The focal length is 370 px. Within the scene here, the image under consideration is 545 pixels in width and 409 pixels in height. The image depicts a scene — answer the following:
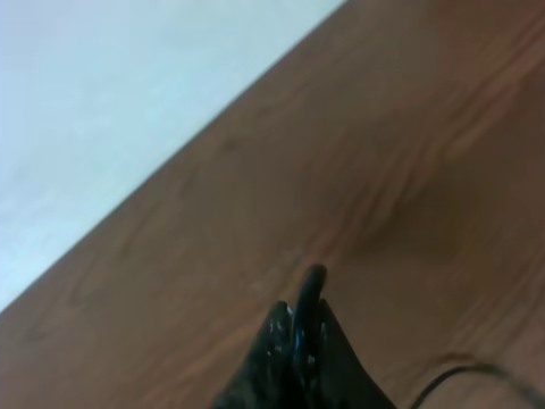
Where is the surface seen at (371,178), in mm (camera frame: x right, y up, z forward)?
(115, 30, 421)

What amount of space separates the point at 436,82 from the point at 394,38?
11.0 cm

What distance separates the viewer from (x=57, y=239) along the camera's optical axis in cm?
61.8

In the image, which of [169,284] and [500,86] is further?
[169,284]

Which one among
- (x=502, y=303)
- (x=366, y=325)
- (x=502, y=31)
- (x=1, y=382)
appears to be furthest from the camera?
(x=1, y=382)

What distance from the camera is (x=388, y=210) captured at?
0.393m

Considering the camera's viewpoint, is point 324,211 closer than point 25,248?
Yes

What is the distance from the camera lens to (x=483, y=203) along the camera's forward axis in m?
0.349

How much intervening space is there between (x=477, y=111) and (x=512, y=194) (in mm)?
109

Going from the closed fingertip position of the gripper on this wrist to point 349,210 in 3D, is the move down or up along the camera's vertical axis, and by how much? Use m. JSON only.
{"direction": "up", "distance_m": 0.027}

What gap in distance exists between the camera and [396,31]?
0.509m

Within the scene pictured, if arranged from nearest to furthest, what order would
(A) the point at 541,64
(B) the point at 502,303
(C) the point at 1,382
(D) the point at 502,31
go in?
1. (B) the point at 502,303
2. (A) the point at 541,64
3. (D) the point at 502,31
4. (C) the point at 1,382

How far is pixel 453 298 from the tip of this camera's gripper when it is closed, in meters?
0.285

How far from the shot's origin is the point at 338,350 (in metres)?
0.068

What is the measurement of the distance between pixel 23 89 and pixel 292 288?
412 millimetres

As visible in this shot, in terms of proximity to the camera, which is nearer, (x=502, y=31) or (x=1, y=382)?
(x=502, y=31)

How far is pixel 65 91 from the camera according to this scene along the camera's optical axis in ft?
1.615

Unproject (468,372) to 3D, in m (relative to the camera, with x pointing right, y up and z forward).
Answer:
(0.162, -0.138, 0.295)

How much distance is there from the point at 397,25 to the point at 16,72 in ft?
1.643

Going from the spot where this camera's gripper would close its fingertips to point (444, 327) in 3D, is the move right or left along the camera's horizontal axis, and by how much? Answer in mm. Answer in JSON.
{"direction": "right", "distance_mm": 148}

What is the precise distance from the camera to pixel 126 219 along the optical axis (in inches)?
23.67

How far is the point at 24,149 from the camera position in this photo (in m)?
0.513

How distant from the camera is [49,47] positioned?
456 mm

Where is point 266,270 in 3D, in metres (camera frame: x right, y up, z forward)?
(-0.007, -0.078, 0.433)

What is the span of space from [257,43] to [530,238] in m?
0.457

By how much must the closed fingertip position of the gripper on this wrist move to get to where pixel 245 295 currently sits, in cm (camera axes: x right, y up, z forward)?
(-3.5, -7.2, 33.6)

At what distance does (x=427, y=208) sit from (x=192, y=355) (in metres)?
0.309
